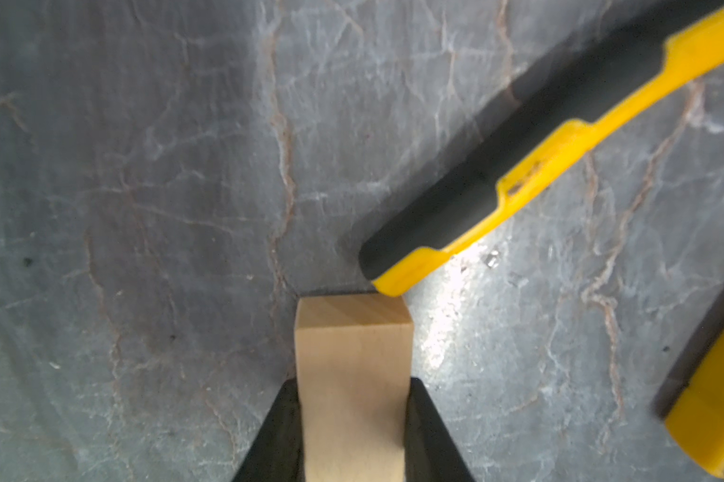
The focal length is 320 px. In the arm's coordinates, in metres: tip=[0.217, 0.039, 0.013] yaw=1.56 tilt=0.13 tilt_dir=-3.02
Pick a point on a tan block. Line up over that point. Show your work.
Tan block: pixel (352, 342)
Going straight down, the gripper lands at: (358, 404)
Offset right in the picture ≈ -0.001 m
Offset up in the picture ≈ 0.027 m
Picture right, in the arm's axes = (cos(yaw), sin(yaw)) = (cos(1.56), sin(1.56)) = (0.011, 1.000)
Picture up, in the arm's axes = (-sin(yaw), cos(yaw)) = (-1.000, 0.011)
Move = offset right × picture right + offset up × picture up = -0.001 × (0.011, 1.000) + 0.027 × (-1.000, 0.011) = (-0.027, -0.001) m
Target = tip + move = (0.217, 0.039) + (-0.027, -0.001) = (0.190, 0.038) m
Distance to move = √((-0.027)² + (-0.001)²) = 0.027 m
Lined up before moving (within 0.02 m)? 0.027 ≥ 0.02, so no
